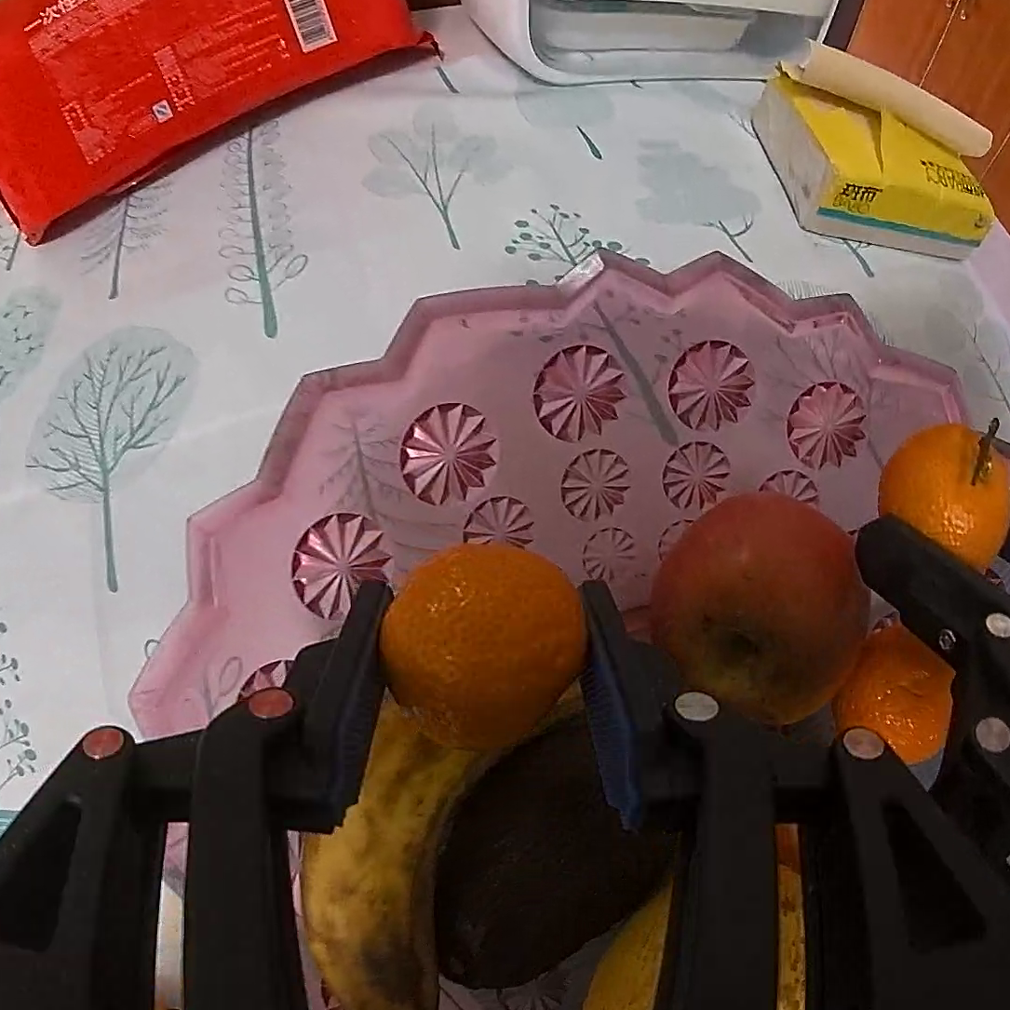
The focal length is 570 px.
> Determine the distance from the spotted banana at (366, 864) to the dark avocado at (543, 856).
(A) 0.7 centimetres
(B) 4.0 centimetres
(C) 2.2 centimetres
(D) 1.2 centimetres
B
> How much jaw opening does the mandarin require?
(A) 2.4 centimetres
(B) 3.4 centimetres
B
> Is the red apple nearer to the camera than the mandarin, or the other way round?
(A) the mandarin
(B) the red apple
A
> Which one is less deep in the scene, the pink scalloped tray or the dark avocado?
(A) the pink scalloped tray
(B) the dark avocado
B
